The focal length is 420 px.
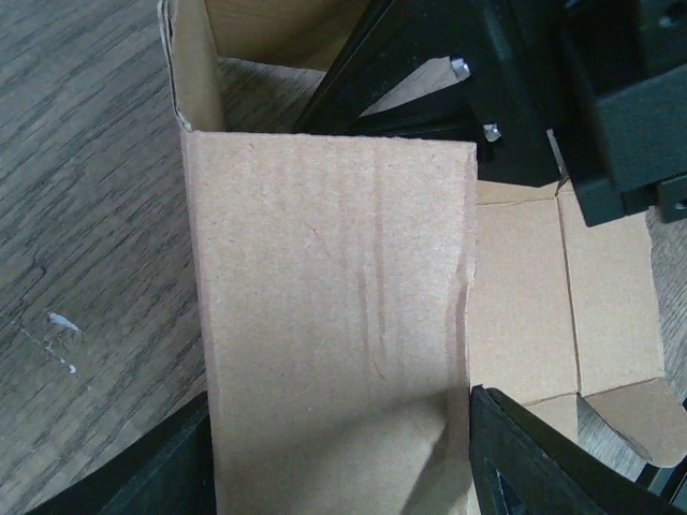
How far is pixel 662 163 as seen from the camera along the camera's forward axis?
0.079 meters

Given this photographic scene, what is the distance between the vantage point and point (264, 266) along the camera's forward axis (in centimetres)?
7.5

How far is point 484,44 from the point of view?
3.40 inches

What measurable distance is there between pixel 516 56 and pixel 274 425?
0.293ft

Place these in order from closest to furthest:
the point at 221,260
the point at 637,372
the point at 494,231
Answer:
the point at 221,260, the point at 494,231, the point at 637,372

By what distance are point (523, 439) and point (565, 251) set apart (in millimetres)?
169

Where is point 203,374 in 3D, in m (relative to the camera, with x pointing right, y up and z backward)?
(-0.058, -0.045, -0.167)

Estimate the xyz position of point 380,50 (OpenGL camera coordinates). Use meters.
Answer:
(0.008, 0.049, -0.097)

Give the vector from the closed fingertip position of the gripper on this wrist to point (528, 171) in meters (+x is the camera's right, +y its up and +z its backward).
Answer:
(0.050, 0.060, -0.021)

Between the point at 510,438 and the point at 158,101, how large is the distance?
0.169m

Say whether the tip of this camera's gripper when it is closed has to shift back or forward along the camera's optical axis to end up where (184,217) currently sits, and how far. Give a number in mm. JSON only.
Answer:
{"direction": "forward", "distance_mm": 73}

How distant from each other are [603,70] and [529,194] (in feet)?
0.456

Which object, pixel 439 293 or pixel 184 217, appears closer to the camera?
pixel 439 293

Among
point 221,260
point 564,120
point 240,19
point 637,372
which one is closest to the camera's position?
point 221,260

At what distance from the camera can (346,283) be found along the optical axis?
0.262 ft

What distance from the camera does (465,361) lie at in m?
0.088

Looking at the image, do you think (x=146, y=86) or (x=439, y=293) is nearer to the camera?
(x=439, y=293)

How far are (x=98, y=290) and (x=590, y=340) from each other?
0.752ft

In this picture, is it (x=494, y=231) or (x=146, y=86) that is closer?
(x=146, y=86)

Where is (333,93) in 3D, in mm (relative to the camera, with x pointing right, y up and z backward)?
(-4, 47, -117)

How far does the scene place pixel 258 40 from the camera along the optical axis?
0.524ft

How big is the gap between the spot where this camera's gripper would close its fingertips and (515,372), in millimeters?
134

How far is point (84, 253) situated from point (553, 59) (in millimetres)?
164

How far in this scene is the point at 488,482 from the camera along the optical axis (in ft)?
0.270

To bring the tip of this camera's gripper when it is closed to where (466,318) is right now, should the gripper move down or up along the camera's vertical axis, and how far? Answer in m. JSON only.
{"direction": "up", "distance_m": 0.023}

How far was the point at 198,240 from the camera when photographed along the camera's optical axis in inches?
2.87

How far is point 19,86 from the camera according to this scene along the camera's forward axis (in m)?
0.154
